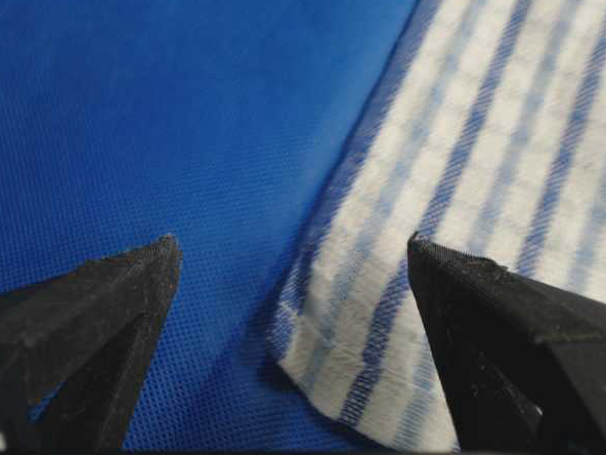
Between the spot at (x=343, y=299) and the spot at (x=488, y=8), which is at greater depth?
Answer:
The spot at (x=488, y=8) is further away.
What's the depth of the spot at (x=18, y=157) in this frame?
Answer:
7.6 inches, roughly.
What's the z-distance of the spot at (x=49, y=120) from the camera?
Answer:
Somewhere near 7.7 inches.
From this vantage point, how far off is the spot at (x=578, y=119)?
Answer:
It's about 7.7 inches away.
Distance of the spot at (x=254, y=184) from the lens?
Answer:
7.4 inches, roughly.
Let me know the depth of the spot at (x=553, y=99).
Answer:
7.8 inches from the camera.
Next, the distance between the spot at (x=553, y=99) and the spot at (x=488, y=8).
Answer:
Roughly 1.5 inches.
